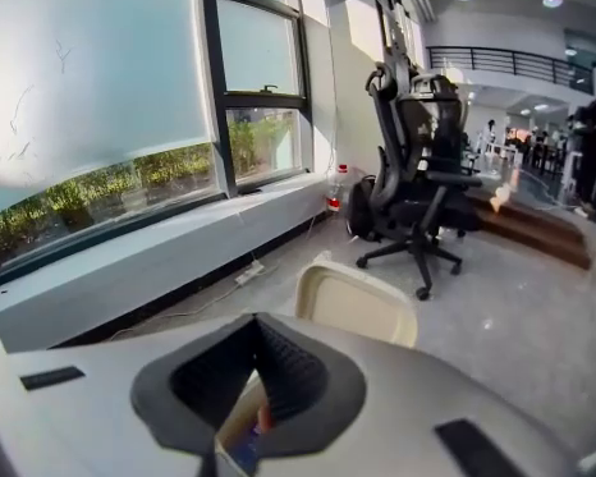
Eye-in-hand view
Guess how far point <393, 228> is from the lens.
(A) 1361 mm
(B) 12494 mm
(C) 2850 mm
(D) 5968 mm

(A) 1361 mm

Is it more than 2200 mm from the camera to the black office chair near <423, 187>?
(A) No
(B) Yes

(A) No

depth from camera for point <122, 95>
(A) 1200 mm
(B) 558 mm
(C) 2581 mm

(B) 558 mm

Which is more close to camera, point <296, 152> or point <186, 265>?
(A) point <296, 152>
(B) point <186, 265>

(B) point <186, 265>

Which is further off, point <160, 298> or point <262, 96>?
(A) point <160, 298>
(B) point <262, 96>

(B) point <262, 96>

